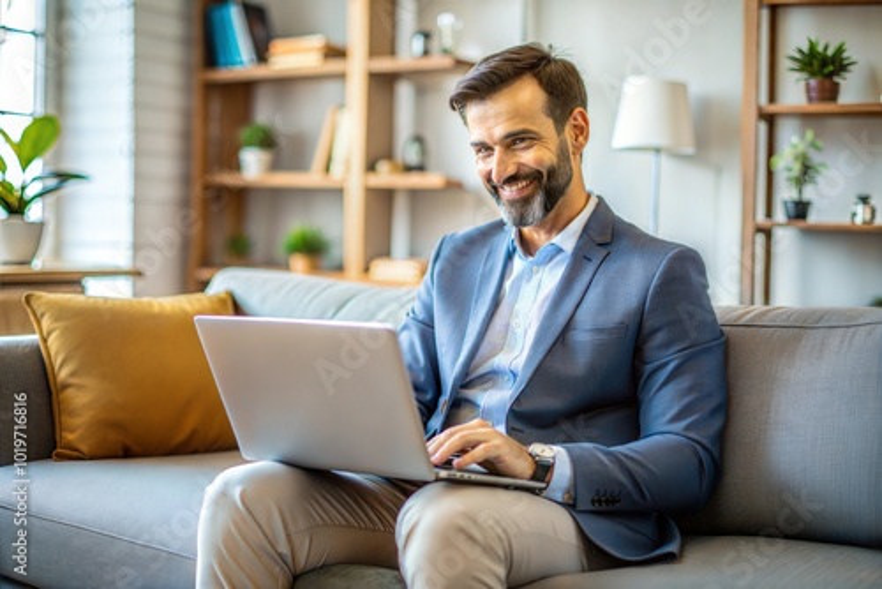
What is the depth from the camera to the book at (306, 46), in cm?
433.2
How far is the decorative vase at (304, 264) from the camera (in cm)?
437.5
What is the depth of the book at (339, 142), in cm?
436.3
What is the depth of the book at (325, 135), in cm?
439.5
